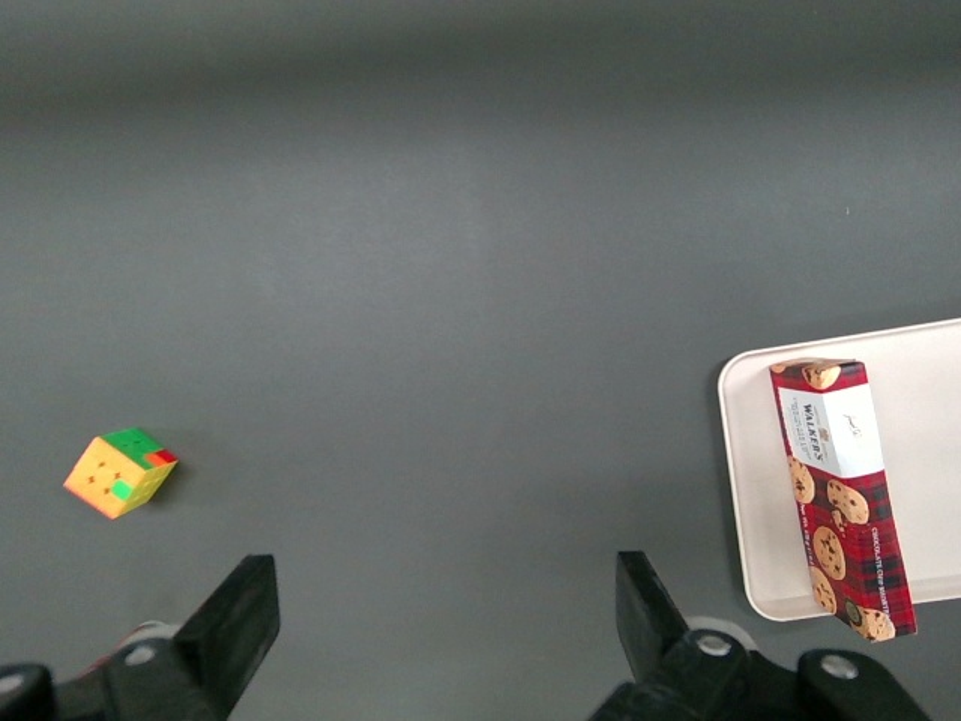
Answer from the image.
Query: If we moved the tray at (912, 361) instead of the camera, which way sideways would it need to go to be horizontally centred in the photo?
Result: left
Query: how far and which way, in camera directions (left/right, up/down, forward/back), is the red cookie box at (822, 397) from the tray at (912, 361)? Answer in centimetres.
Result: left by 13.1, down by 3.1, back by 7.6
